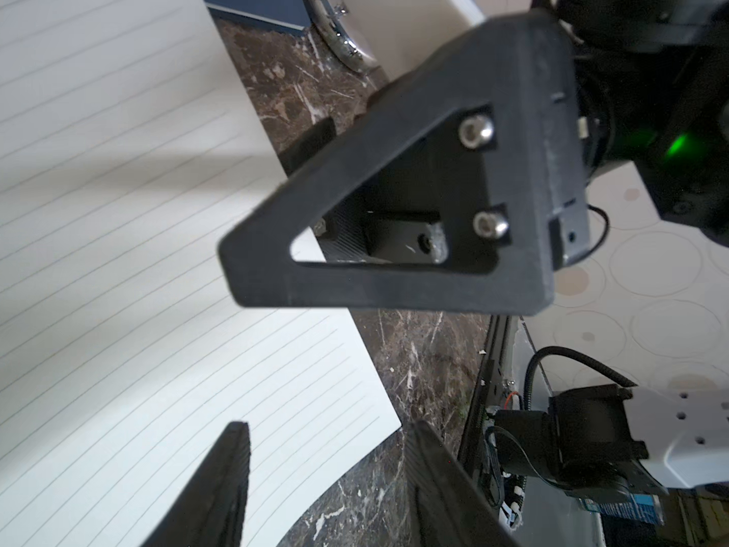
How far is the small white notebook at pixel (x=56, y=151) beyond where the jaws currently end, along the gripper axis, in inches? 3.5 inches
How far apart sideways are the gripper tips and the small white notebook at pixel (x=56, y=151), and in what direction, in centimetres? 11.8 centimetres to the left
